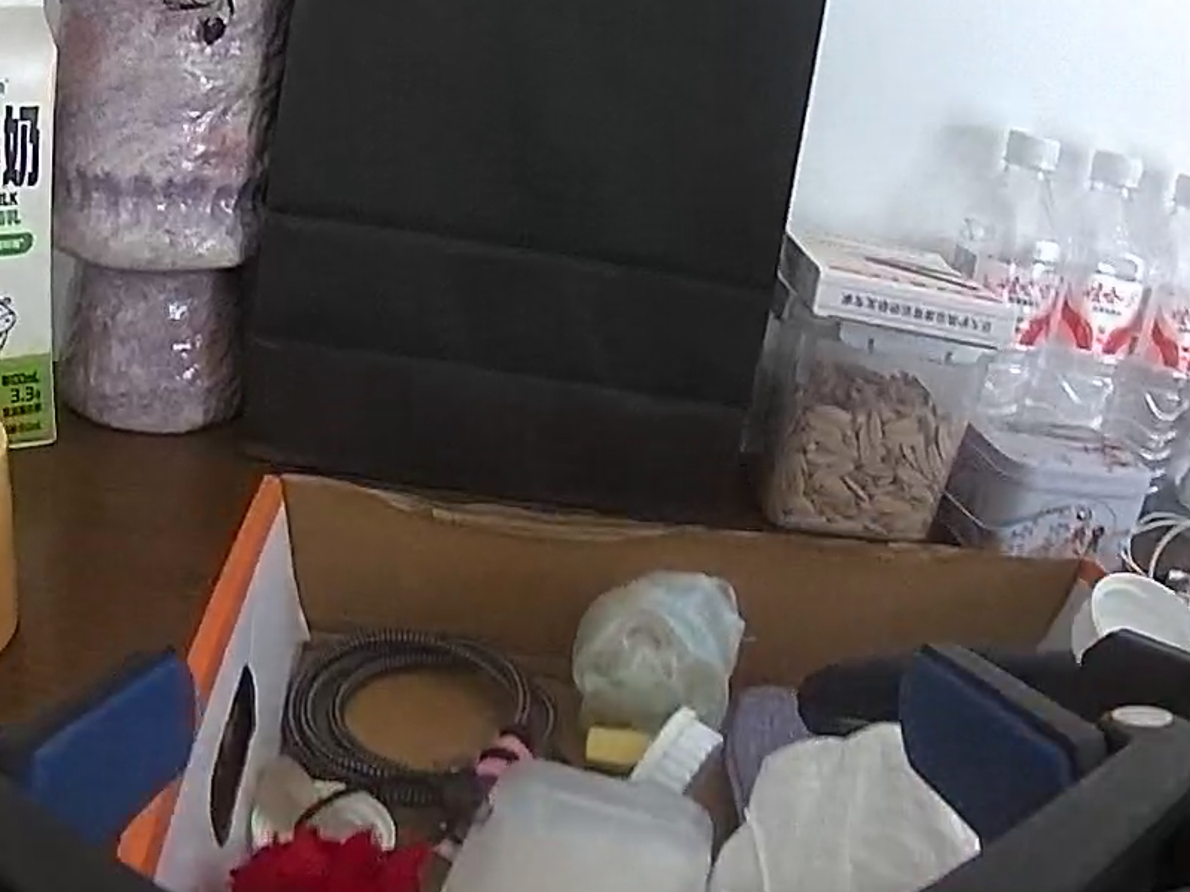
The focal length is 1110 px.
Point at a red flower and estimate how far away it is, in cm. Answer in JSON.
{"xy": [320, 891], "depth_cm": 23.0}
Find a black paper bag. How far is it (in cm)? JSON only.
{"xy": [543, 162], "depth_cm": 52.0}
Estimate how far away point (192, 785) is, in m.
0.239
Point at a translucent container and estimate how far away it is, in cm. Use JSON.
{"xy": [573, 861], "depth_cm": 26.1}
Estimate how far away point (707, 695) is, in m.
0.349
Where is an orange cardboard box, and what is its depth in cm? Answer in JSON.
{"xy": [677, 541], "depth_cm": 39.4}
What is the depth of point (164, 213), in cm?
51.0
